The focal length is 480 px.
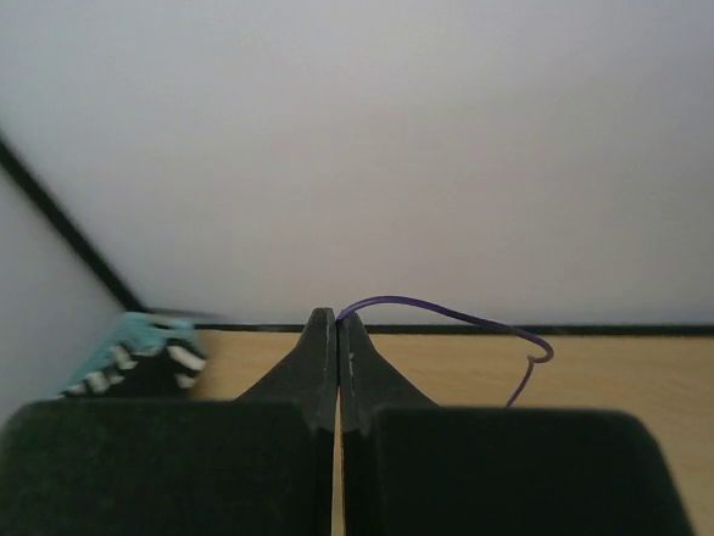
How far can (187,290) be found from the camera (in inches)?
40.47

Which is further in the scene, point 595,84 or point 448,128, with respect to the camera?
point 448,128

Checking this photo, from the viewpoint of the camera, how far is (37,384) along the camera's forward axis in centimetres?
92.0

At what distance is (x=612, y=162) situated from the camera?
569 millimetres

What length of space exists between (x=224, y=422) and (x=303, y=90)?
62.4 cm

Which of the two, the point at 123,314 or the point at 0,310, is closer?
the point at 0,310

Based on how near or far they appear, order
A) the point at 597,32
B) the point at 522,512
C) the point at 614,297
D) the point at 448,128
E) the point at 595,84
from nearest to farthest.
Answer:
the point at 522,512 < the point at 597,32 < the point at 595,84 < the point at 448,128 < the point at 614,297

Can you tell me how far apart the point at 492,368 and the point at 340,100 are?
18.07 inches

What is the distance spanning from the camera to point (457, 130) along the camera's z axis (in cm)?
59.3

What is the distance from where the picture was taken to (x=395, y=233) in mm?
744

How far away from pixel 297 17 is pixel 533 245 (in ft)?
1.426

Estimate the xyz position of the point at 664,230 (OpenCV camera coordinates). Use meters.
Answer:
(0.396, -0.048, 0.614)

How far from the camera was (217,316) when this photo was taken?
3.499 ft

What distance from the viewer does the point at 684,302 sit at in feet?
2.240

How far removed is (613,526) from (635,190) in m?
0.656

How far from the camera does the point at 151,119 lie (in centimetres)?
71.8

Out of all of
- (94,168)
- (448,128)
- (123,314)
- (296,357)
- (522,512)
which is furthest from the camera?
(123,314)

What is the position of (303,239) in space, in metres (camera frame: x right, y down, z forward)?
(-0.090, -0.049, 0.811)

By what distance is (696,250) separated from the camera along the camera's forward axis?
2.037 feet

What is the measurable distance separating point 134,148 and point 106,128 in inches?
1.99

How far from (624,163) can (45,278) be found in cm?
102.4

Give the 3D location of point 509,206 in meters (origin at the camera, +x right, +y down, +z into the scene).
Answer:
(0.208, -0.084, 0.651)

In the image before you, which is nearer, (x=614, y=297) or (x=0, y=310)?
(x=614, y=297)
